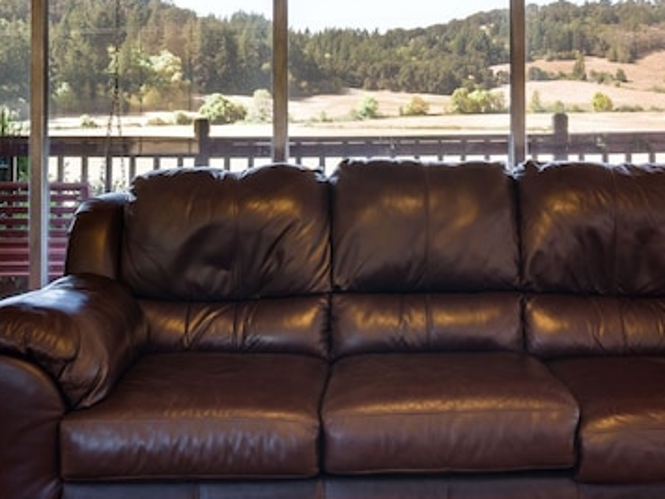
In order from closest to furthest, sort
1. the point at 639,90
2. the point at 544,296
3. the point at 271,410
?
the point at 271,410, the point at 544,296, the point at 639,90

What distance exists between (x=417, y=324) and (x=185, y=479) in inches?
36.1

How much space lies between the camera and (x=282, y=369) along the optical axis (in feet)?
8.90

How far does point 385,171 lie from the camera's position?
316 cm

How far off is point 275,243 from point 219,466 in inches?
35.3

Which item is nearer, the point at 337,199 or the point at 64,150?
the point at 337,199

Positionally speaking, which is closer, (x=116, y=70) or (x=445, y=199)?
(x=445, y=199)

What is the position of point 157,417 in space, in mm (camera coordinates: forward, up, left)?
(2382, -405, 420)

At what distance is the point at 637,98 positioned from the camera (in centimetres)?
390

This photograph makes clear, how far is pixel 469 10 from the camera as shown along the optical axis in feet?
12.8

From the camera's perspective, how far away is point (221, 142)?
4.02 metres

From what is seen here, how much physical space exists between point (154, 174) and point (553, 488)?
164 cm

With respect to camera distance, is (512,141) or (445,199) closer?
(445,199)

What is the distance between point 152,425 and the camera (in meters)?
2.37

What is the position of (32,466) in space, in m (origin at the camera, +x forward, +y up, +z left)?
(2.39, -0.52, 0.72)

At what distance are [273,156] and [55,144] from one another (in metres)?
0.89

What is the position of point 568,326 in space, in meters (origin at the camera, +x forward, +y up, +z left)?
(2.95, -0.24, -0.73)

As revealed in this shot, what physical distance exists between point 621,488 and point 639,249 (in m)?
0.92

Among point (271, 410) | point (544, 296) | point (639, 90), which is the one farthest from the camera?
point (639, 90)

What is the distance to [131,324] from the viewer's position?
2.84 metres

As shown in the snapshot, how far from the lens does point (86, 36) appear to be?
3980 millimetres

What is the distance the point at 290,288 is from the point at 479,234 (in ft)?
2.04

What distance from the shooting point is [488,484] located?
7.82ft
